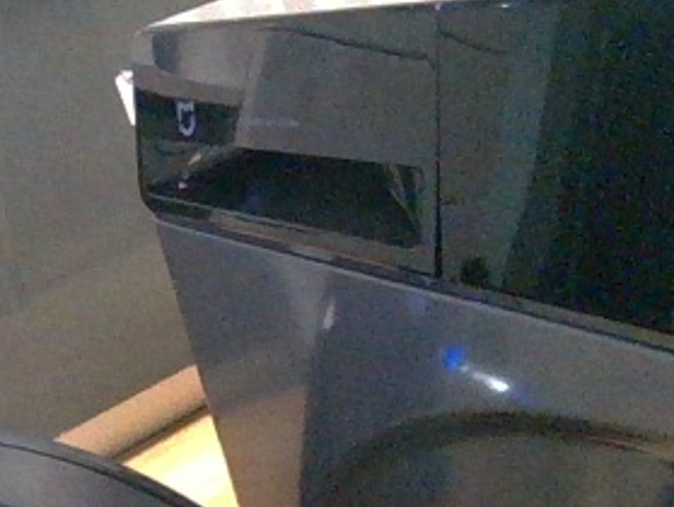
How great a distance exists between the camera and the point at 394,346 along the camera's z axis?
1.271ft

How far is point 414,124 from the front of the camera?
33.8cm

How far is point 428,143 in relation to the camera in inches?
13.25

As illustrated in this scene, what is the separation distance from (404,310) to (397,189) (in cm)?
4.9

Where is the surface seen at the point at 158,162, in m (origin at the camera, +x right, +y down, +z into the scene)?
(-0.088, -0.044, 0.465)

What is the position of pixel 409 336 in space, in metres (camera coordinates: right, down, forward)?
(0.027, 0.032, 0.380)

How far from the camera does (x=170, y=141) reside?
1.498ft

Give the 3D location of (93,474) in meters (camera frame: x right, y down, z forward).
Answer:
(-0.110, 0.100, 0.422)

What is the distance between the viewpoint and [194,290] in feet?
1.546

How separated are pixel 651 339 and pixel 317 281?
144 millimetres

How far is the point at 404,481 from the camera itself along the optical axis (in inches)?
16.48

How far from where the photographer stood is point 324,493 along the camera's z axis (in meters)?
0.459

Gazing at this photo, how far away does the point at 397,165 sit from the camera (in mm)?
350

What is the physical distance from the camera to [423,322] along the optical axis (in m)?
0.370
